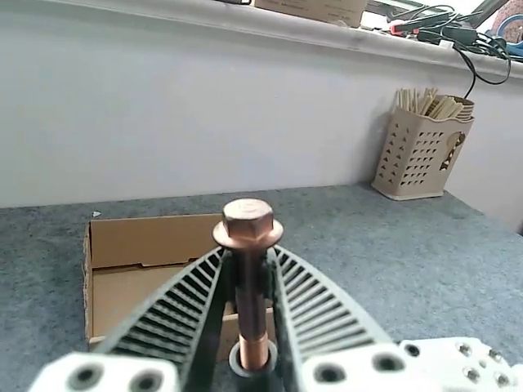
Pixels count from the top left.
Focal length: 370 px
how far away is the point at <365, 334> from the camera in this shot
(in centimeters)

Around 8.4 cm.

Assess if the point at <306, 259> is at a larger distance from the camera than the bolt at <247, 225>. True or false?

true

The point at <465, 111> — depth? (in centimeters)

The depth is 66.5 cm.

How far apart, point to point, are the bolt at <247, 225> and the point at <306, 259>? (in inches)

They're about 14.4 in apart.

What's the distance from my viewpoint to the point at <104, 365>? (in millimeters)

The camera is 74 mm from the point at <104, 365>.

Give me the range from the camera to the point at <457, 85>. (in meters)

It's roughly 0.711 m from the lens.

